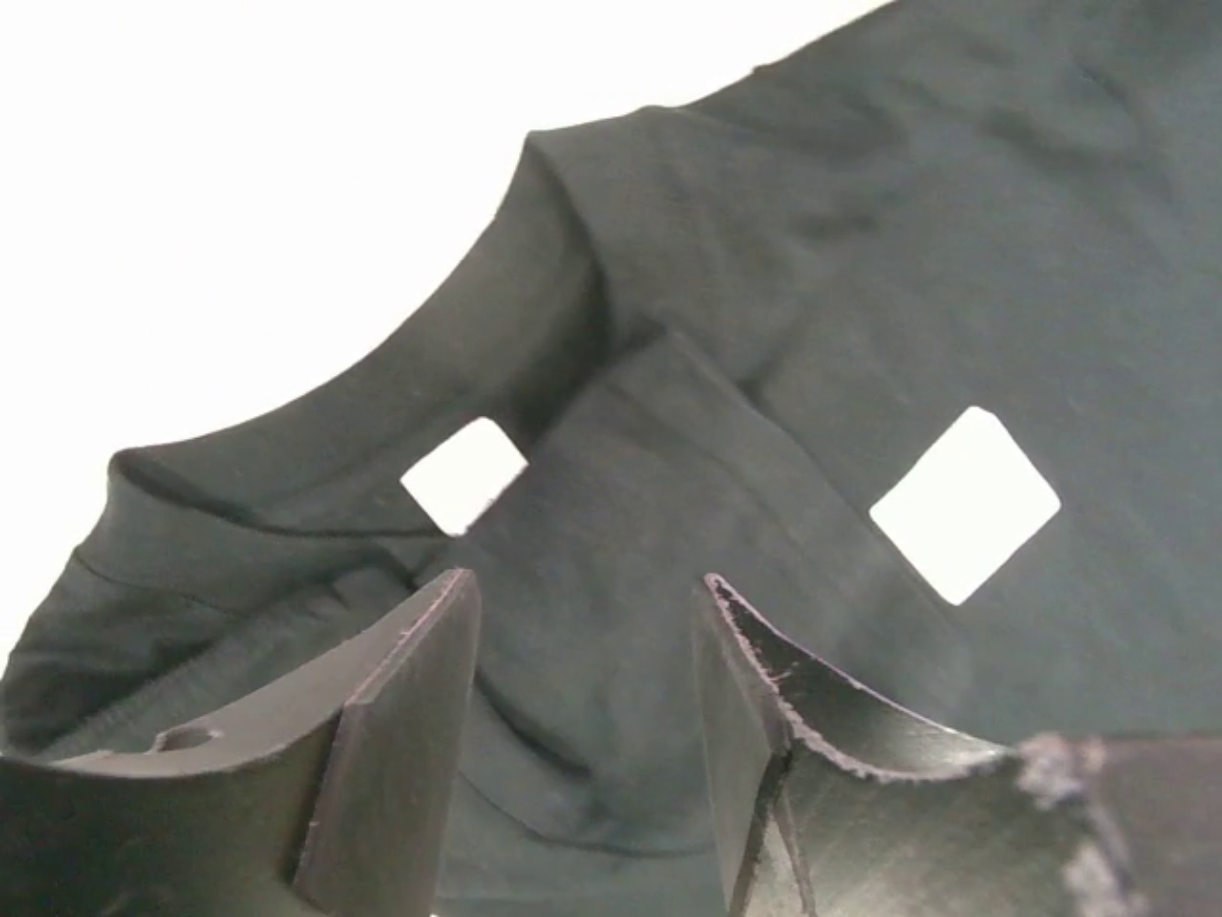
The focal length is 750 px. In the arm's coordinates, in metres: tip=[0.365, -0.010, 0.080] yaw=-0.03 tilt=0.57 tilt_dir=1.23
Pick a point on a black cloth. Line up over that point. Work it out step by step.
Black cloth: at (728, 304)
Where the gripper would land: (545, 482)
Gap right in the picture ≈ 0.052 m
Gap up in the picture ≈ 0.049 m
Picture right, in the arm's axes = (cos(yaw), sin(yaw)) = (cos(-0.03), sin(-0.03)) = (1.000, -0.030)
Picture up, in the arm's axes = (-sin(yaw), cos(yaw)) = (0.030, 1.000)
Move = gap right * picture right + gap up * picture up = 0.052 * (1.000, -0.030) + 0.049 * (0.030, 1.000) = (0.053, 0.047) m
Goal = tip + move = (0.365, -0.010) + (0.053, 0.047) = (0.418, 0.037) m
Length of the move = sqrt(0.053^2 + 0.047^2) = 0.071 m
Already lined up (within 0.02 m)? 0.071 >= 0.02, so no
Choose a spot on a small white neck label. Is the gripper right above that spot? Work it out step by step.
Small white neck label: at (974, 501)
Where the gripper would land: (545, 482)
Gap right in the picture ≈ 0.141 m
Gap up in the picture ≈ -0.016 m
Picture right, in the arm's axes = (cos(yaw), sin(yaw)) = (cos(-0.03), sin(-0.03)) = (1.000, -0.030)
Picture up, in the arm's axes = (-sin(yaw), cos(yaw)) = (0.030, 1.000)
Move = gap right * picture right + gap up * picture up = 0.141 * (1.000, -0.030) + (-0.016) * (0.030, 1.000) = (0.141, -0.020) m
Goal = tip + move = (0.365, -0.010) + (0.141, -0.020) = (0.506, -0.030) m
Length of the move = sqrt(0.141^2 + (-0.020)^2) = 0.142 m
Lined up (within 0.02 m)? 0.142 >= 0.02, so no
